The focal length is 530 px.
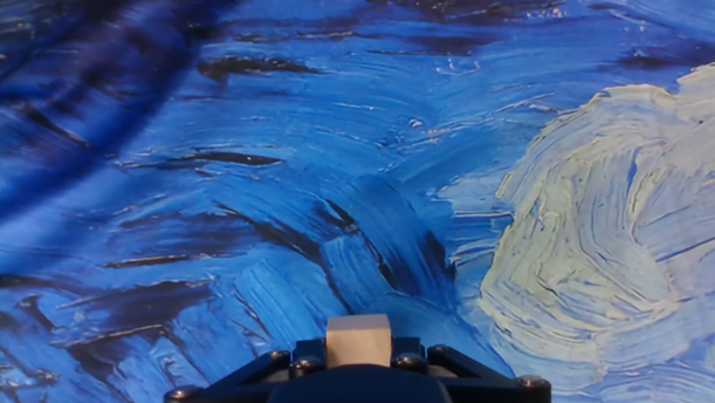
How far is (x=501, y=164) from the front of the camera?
11.26 inches

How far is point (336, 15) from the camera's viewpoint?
0.285 m

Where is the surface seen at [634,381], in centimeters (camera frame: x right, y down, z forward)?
(15.0, 9.7, 28.5)

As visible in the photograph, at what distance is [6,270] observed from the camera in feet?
0.926

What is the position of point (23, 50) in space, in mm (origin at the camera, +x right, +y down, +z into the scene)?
(-149, -67, 239)

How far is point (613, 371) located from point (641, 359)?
17mm

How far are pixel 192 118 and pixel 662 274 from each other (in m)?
0.267

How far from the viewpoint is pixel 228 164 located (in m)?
0.284

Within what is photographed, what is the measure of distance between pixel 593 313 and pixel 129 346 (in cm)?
24.9

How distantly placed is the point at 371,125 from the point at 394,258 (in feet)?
0.238

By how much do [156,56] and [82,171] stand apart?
0.236ft

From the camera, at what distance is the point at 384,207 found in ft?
0.935

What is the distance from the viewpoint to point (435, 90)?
11.25 inches

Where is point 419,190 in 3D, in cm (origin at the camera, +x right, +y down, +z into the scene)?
(3.4, -0.6, 28.5)

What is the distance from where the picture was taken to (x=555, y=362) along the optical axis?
0.285 meters

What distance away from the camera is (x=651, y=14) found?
28.6cm

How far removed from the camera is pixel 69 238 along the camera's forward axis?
28.3 cm

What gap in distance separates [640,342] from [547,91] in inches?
5.70
